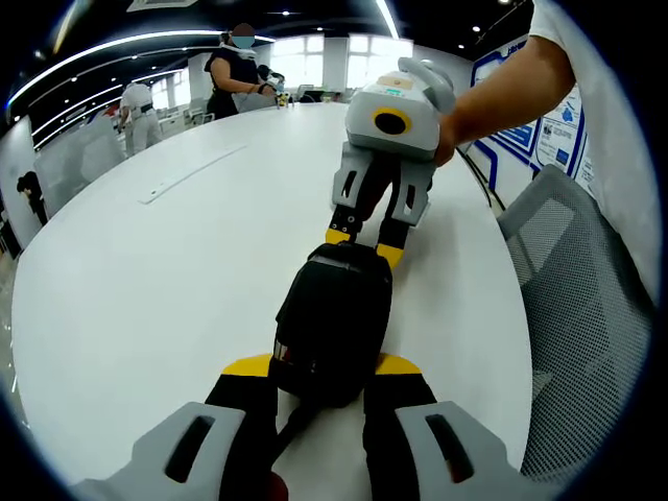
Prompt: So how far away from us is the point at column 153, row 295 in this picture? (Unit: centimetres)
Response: 17

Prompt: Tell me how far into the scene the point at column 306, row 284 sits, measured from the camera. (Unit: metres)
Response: 0.08

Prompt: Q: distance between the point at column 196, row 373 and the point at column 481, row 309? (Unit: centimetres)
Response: 26

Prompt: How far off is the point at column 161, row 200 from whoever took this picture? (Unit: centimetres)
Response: 30

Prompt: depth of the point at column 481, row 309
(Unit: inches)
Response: 7

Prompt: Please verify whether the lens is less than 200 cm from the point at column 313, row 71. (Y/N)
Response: N

